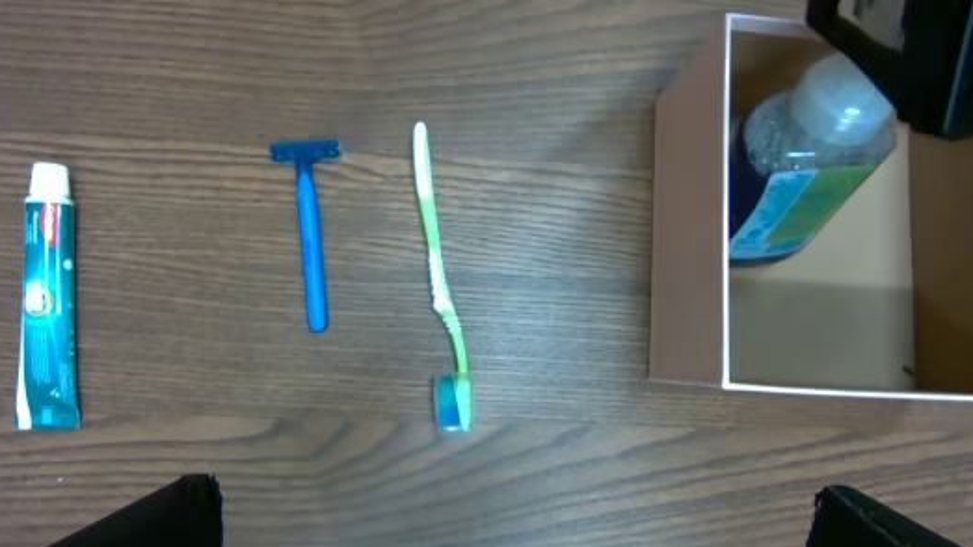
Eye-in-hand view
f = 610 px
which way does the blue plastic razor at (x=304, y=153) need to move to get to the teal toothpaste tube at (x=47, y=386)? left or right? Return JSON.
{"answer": "left"}
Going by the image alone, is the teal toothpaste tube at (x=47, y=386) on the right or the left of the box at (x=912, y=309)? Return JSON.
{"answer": "left"}
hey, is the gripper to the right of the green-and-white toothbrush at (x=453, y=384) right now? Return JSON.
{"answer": true}
